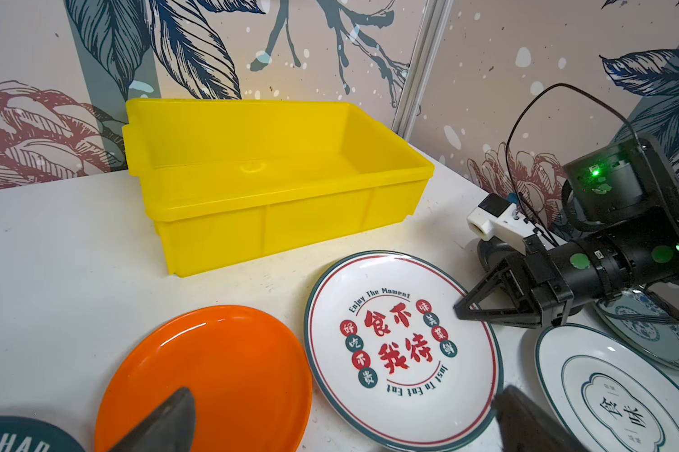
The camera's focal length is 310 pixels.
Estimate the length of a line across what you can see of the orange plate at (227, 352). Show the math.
Physical size ≈ 15.0 cm
Opposite edges: (128, 356), (297, 447)
Apparent size = sqrt((297 - 128)^2 + (447 - 356)^2) = 192 px
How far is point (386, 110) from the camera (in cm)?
79.5
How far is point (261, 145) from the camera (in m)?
0.527
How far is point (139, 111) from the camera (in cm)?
40.3
